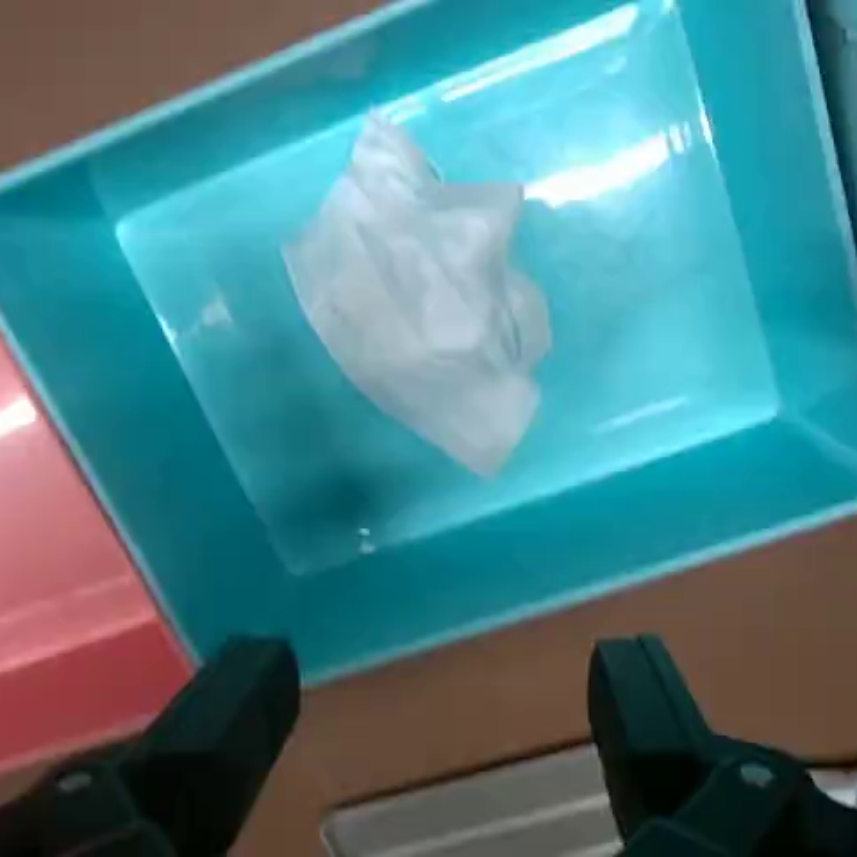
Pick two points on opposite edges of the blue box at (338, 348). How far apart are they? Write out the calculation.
True span ~ 32.0 cm
Edge pixels: (65, 435), (841, 189)
Span in pixels = sqrt((841 - 65)**2 + (435 - 189)**2) = 814 px
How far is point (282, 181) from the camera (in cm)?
34.3
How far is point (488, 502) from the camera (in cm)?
39.4
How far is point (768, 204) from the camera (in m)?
0.302
